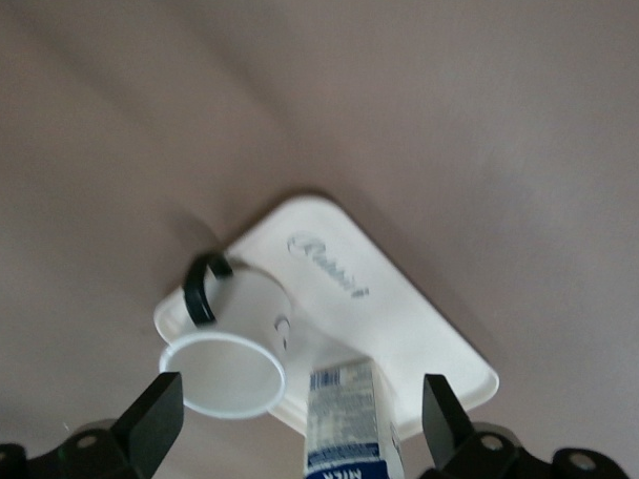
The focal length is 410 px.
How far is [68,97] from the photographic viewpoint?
29.0 cm

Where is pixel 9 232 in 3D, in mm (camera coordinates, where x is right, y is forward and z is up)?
(-264, 350, 6)

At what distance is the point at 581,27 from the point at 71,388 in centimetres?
57.0

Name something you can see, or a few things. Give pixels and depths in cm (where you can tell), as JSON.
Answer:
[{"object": "milk", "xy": [346, 432], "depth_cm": 33.7}, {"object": "tray", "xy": [409, 321], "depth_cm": 38.5}, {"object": "cup", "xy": [225, 369]}]

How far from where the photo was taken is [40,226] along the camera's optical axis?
1.135 feet

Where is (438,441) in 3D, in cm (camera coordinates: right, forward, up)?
(3.7, 12.5, -6.3)

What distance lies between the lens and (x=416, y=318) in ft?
1.25

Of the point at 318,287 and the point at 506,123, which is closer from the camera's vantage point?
the point at 506,123

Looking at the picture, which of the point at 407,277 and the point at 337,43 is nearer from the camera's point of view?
the point at 337,43

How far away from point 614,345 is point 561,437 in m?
0.15

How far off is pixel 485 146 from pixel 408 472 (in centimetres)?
43.5

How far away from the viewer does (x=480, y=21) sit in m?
0.26

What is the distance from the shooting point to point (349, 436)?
33.2 centimetres

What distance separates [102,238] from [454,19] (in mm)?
319

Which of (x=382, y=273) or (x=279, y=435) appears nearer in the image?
(x=382, y=273)

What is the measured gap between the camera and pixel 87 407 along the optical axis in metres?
0.47

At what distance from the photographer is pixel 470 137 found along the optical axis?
0.962 feet

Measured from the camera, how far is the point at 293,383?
0.44 m
